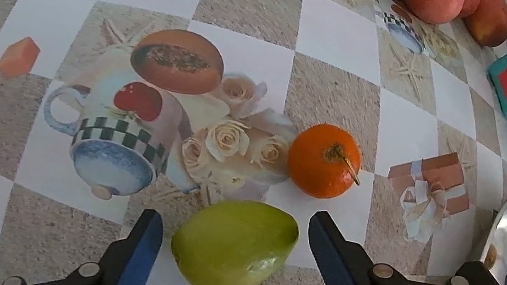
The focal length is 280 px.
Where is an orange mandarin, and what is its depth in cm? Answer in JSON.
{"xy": [323, 162], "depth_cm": 12.2}
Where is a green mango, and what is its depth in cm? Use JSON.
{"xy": [235, 246], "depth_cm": 10.1}
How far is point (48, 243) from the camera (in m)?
0.112
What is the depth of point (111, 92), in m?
0.140
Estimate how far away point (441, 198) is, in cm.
16.7
